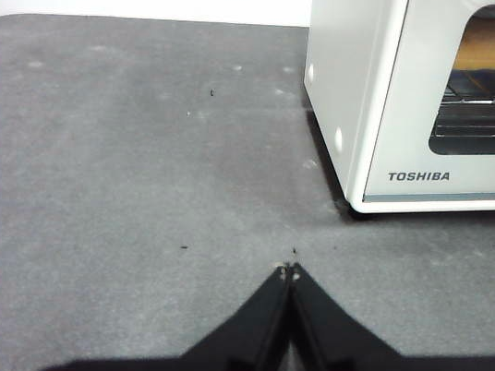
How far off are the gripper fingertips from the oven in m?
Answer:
0.161
